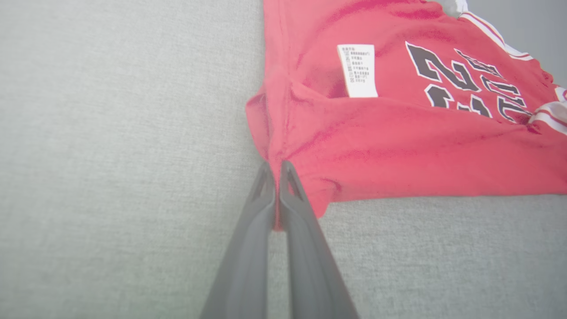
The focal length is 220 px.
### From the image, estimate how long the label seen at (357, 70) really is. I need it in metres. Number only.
0.035

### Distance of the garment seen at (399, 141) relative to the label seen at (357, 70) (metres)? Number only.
0.054

